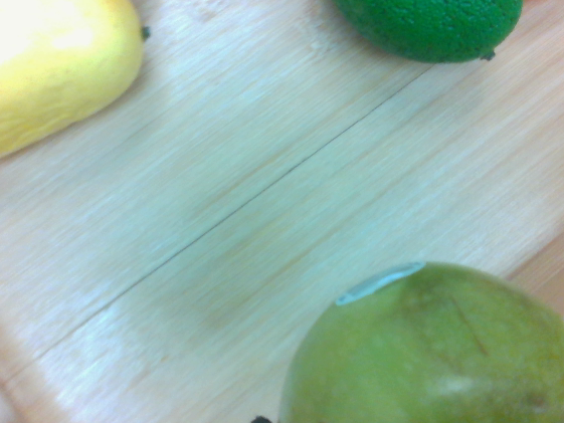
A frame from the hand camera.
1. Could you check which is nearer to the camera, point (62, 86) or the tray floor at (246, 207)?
Point (62, 86)
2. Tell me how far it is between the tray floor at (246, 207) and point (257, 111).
Roughly 41 mm
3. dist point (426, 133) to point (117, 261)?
Roughly 142 mm
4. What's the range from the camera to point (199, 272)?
Roughly 250 mm
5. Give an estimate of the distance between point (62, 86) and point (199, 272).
Roughly 90 mm
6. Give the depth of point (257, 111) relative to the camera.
Roughly 257 mm
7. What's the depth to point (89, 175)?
Roughly 245 mm
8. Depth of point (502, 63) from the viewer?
Roughly 275 mm
